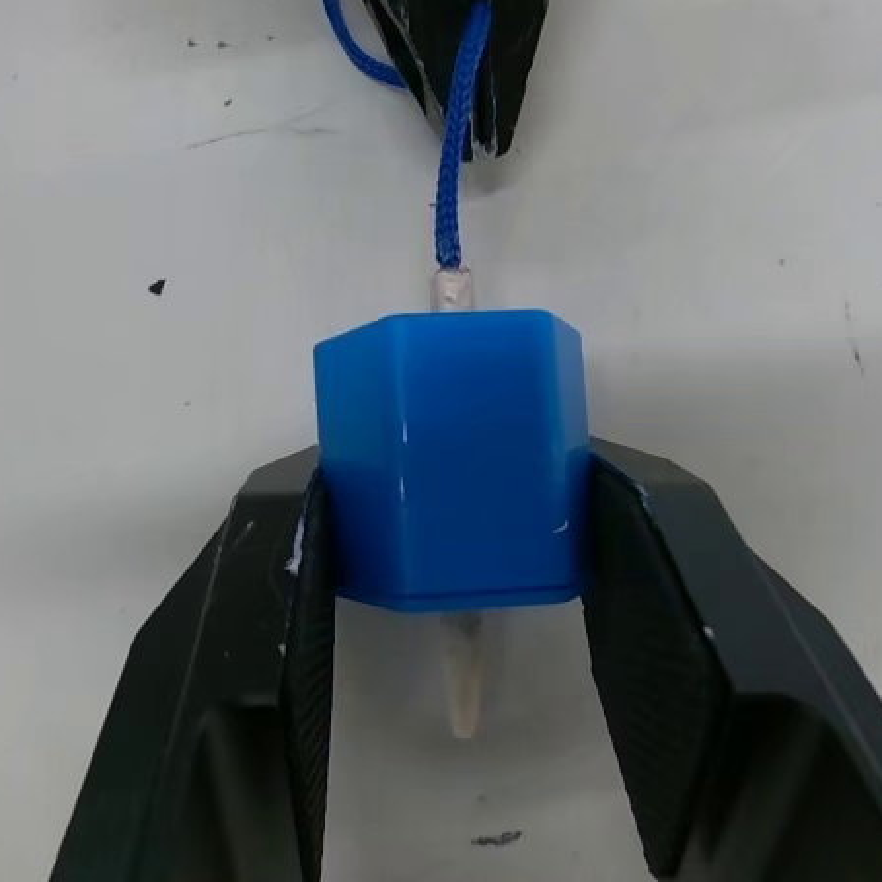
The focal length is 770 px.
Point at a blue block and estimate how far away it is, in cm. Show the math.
Pixel: (452, 458)
Endpoints: (445, 311), (463, 611)
Apparent span = √((463 - 445)² + (611 - 311)²) = 301 px
Real span ≈ 3.1 cm
Distance from the camera = focal length × real span / apparent span = 770 × 3.1 / 301 = 7.9 cm
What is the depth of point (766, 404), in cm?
10.5
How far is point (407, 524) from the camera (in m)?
0.08
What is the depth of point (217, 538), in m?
0.07
